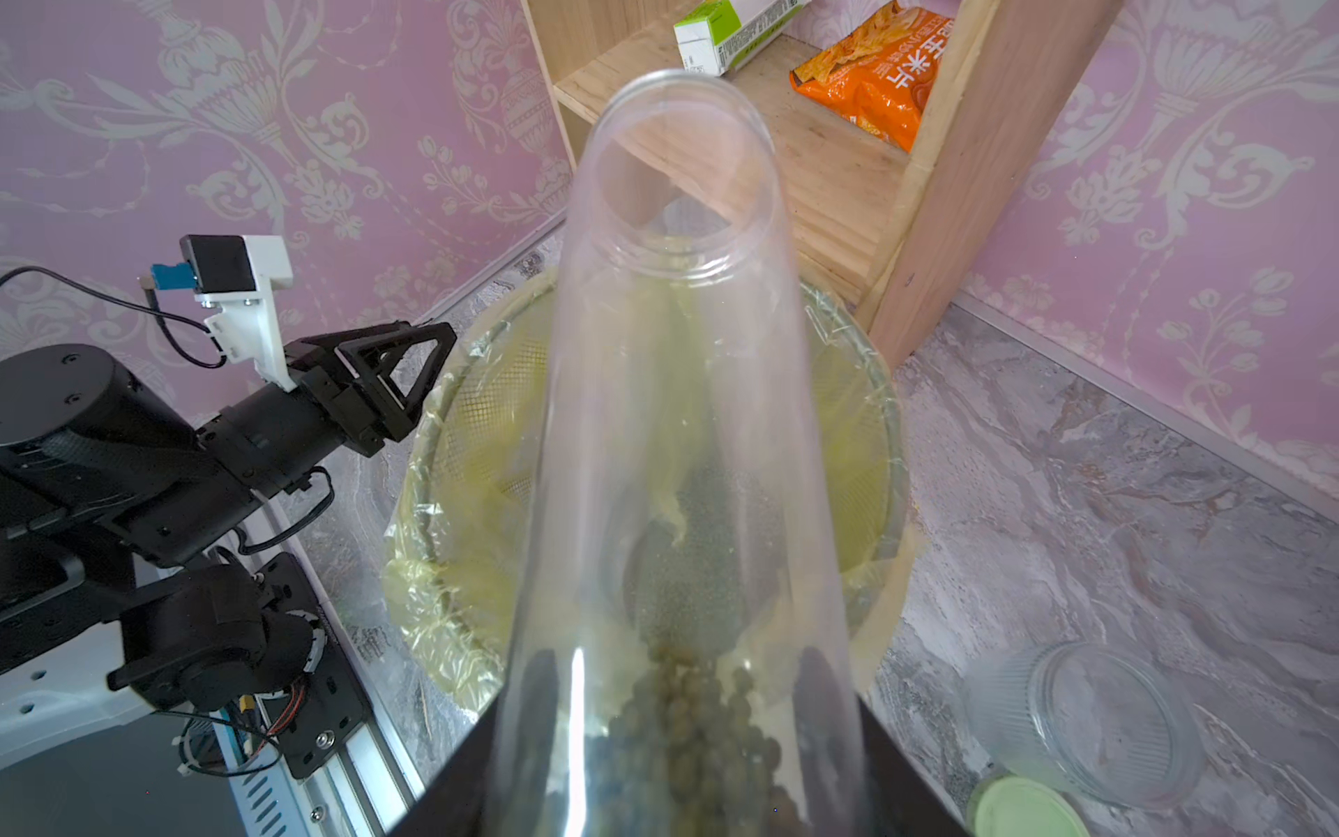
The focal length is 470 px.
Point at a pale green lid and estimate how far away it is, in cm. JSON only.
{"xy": [1015, 806], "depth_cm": 34.8}
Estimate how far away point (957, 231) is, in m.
0.33
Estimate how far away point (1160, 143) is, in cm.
37.2
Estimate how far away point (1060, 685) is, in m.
0.28
